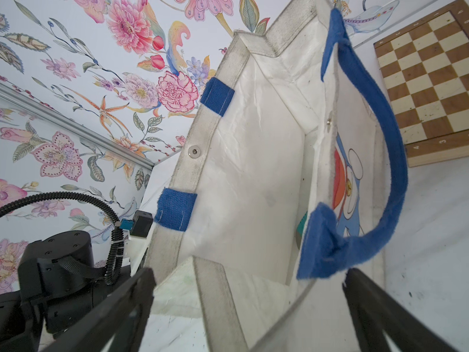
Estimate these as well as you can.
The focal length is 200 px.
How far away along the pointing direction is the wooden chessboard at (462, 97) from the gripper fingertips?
Estimated 20.0 centimeters.
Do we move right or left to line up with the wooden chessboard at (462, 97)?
From what I can see, right.
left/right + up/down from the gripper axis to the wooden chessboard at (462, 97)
Shift 27.1 centimeters to the right and 5.2 centimeters up.
